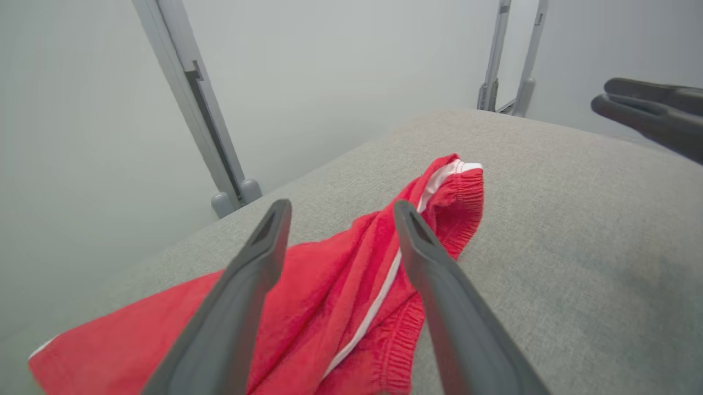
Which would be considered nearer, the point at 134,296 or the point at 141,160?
the point at 134,296

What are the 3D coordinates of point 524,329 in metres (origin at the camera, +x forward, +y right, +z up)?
(0.181, 0.121, -0.098)

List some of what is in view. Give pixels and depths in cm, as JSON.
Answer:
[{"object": "garment", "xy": [351, 274], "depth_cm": 16.9}]

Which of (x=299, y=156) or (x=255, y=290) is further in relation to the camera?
(x=299, y=156)

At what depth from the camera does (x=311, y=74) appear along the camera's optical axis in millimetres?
601

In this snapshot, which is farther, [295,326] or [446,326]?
[295,326]

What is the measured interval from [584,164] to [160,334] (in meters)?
0.474

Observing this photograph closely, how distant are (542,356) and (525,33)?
1149 millimetres

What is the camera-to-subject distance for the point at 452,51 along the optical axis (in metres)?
0.855

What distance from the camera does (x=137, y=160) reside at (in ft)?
1.532

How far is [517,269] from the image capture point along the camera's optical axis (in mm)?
219

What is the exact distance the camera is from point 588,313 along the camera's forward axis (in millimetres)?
187

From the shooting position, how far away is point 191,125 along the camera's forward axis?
1.640 ft

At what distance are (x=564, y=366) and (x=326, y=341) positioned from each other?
15.3cm

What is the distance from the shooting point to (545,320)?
0.185 m

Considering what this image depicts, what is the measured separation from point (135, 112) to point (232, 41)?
0.673 ft

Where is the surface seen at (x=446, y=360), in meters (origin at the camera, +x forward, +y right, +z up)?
(0.061, 0.022, -0.039)

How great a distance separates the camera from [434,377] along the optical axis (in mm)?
162
